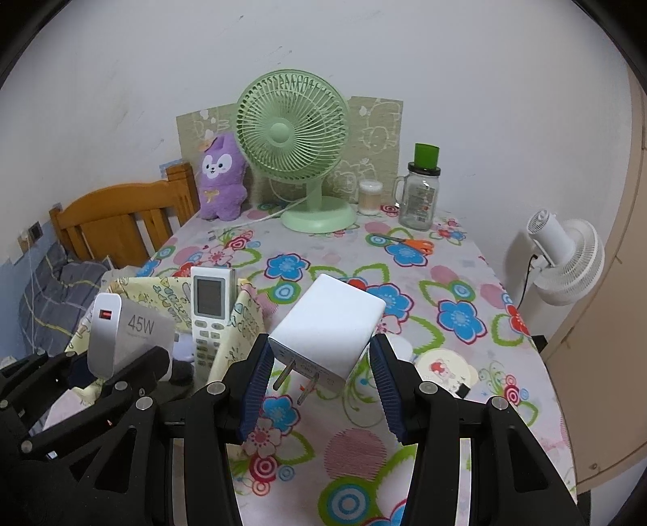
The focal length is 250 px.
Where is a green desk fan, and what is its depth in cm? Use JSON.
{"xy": [290, 115], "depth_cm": 33.3}
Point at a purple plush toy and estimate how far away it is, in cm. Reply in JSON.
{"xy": [221, 190], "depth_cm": 53.3}
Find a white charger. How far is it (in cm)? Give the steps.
Pixel: (322, 336)
Endpoints: (282, 320), (357, 361)
Apparent size = √((357 − 282)² + (361 − 320)²) = 85 px
Real size ≈ 3.7 cm
Depth = focal length × real size ÷ apparent size = 250 × 3.7 ÷ 85 = 10.9 cm
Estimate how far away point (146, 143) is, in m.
0.537
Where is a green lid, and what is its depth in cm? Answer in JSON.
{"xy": [425, 155], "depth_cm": 42.7}
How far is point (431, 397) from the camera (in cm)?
6.9
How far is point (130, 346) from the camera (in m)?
0.099
